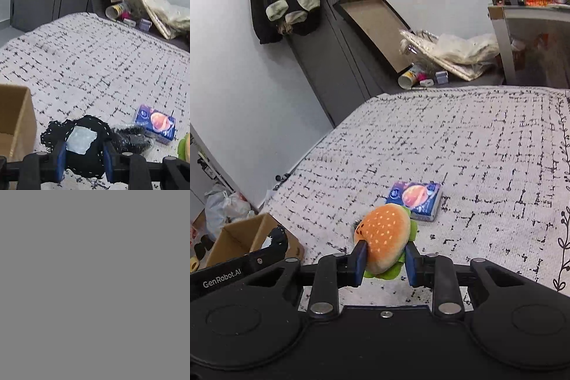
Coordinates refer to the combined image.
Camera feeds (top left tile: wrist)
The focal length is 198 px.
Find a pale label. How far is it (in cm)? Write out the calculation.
Pixel: (83, 144)
Edges: (69, 134), (90, 146)
Size in pixels = √((90 − 69)² + (146 − 134)²) = 24 px
True size ≈ 1.9 cm
Distance = focal length × true size ÷ size in pixels = 198 × 1.9 ÷ 24 = 15.7 cm
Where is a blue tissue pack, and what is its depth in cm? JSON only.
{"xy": [156, 124], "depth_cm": 30.5}
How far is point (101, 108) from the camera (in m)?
0.346
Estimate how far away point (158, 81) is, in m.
0.437
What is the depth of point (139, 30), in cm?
78.4
